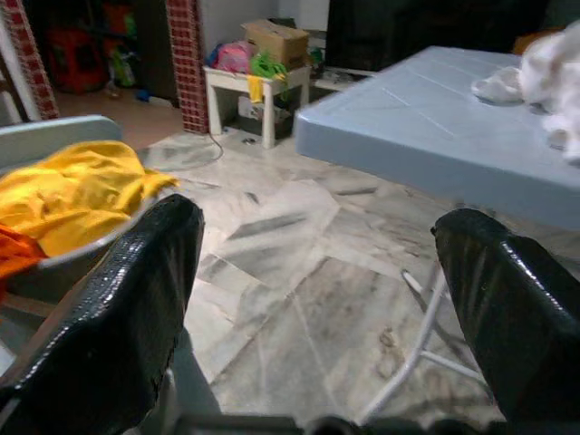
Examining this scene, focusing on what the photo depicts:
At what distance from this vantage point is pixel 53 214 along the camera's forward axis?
19.55 inches

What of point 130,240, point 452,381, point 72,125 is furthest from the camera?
point 452,381

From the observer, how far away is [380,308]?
1.095 m

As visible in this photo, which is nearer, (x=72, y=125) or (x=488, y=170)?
(x=488, y=170)

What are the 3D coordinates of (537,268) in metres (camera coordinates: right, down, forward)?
(0.046, 0.010, 0.068)

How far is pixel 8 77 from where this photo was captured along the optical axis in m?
1.165

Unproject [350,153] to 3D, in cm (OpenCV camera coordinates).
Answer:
(6.3, -6.4, 38.4)

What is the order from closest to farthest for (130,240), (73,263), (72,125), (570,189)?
(130,240) < (570,189) < (73,263) < (72,125)

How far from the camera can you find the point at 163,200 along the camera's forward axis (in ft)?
0.322

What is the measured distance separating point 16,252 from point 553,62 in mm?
663

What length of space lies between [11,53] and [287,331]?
1.264m

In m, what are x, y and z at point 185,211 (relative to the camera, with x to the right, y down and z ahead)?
(-0.026, -0.001, 0.092)

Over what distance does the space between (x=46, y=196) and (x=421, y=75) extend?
1.917 ft

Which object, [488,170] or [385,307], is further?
[385,307]

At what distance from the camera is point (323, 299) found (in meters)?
1.116

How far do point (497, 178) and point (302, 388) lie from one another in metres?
0.745

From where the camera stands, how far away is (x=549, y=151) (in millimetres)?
338

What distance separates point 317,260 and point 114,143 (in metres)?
0.829

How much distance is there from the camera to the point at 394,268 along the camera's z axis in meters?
1.235

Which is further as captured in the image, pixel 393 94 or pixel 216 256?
pixel 216 256

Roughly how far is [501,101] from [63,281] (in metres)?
0.583

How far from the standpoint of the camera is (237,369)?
92.8 centimetres

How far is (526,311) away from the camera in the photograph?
6.6 centimetres
